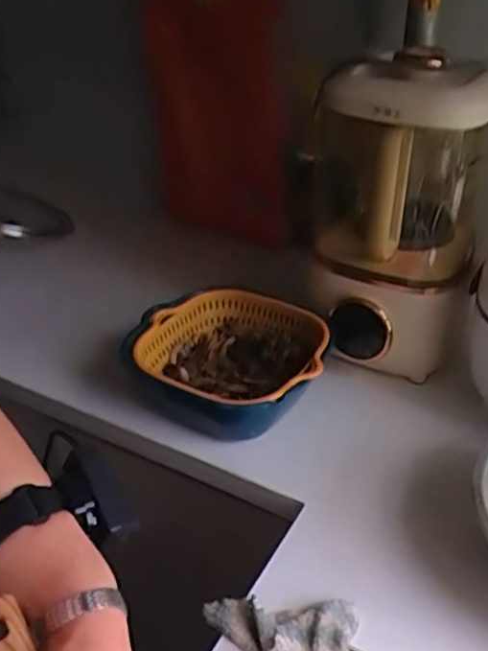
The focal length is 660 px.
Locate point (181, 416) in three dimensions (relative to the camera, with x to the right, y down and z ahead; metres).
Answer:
(-0.081, 0.118, 0.844)

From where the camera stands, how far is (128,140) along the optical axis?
138.5 centimetres

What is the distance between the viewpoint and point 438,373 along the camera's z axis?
86.7cm

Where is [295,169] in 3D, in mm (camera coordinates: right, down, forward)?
(79, -237, 1006)

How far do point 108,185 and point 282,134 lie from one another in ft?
1.833

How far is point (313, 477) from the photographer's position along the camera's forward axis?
0.821 metres

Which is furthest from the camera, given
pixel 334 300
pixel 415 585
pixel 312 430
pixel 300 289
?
pixel 300 289

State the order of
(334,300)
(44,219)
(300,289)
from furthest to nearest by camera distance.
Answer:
(44,219)
(300,289)
(334,300)

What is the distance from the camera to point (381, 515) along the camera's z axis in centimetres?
78.3

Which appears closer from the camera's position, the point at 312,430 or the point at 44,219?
the point at 312,430

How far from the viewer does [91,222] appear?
145.6 cm

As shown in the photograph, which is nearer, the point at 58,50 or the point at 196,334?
the point at 196,334

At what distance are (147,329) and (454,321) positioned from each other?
0.394m

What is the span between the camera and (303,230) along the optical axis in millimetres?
1080

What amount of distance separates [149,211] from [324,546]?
84.5cm

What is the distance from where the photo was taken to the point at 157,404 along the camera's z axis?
0.872 meters

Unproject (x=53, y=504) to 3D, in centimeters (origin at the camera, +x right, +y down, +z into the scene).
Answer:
(-12.6, 11.8, 42.9)

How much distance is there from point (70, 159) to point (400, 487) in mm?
1041

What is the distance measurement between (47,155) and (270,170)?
64.9 centimetres

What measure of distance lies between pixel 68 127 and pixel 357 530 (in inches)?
42.23

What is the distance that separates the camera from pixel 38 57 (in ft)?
4.564

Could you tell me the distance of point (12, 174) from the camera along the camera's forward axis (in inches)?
58.11

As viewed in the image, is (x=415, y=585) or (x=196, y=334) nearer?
(x=415, y=585)
